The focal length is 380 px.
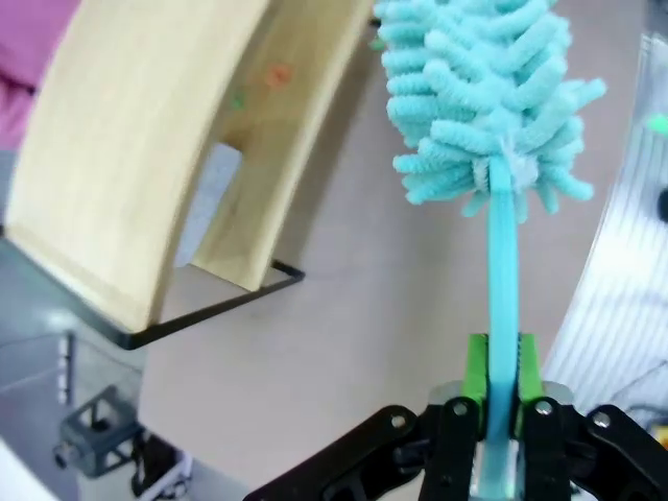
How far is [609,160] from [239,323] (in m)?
0.629

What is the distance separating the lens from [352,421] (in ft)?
1.685

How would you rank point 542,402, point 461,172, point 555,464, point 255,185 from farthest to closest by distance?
1. point 255,185
2. point 461,172
3. point 542,402
4. point 555,464

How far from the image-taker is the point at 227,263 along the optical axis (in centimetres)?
36.4

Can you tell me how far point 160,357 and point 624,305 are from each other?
865 millimetres

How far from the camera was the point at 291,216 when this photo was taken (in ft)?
1.701

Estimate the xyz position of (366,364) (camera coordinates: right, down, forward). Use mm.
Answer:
(35, 132, 513)

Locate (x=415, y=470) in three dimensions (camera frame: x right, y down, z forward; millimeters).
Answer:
(23, 61, 103)

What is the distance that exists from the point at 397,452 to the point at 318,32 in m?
0.407

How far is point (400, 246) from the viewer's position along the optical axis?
51.2cm

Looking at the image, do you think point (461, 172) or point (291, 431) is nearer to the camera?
point (461, 172)

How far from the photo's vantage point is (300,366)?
516 mm

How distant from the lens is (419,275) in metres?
0.511

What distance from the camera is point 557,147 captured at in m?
0.126

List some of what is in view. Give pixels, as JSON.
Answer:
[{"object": "shelf boards", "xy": [135, 157]}]

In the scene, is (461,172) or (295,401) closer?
(461,172)

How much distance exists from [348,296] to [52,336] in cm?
192.8

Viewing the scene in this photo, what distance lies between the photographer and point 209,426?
520mm
